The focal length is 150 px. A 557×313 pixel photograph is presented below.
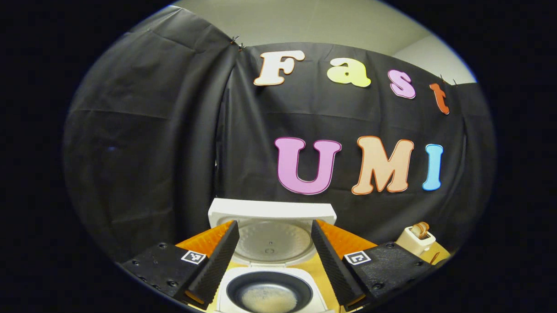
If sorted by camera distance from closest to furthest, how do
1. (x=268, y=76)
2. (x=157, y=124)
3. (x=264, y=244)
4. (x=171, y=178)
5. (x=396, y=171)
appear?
(x=264, y=244), (x=157, y=124), (x=171, y=178), (x=396, y=171), (x=268, y=76)

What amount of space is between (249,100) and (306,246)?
2.365 feet

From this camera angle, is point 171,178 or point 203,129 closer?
point 171,178

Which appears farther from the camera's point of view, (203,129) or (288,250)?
(203,129)

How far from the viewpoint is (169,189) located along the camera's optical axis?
15.79 inches

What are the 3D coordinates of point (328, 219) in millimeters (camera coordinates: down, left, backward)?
(114, -81, -205)

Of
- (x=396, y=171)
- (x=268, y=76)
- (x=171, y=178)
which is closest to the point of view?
(x=171, y=178)

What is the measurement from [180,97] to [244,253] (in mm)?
603

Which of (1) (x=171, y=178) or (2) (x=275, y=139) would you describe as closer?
(1) (x=171, y=178)

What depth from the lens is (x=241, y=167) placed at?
25.81 inches

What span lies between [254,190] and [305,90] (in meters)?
0.59

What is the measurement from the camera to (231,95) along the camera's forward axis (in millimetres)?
658

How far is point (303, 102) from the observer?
0.62 meters

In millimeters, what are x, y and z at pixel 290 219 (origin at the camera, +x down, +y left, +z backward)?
(108, -18, -204)

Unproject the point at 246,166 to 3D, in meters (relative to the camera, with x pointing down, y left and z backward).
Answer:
(0.050, 0.146, -0.658)

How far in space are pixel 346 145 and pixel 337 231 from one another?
53.0cm

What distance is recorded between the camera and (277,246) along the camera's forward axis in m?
0.24

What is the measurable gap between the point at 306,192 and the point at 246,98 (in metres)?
0.60

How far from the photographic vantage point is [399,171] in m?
0.50

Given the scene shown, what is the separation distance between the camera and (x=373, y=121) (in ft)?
1.76

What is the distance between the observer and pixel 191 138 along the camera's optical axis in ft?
1.71

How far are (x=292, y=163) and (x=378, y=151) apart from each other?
0.39 metres

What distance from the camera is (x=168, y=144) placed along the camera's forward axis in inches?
15.75
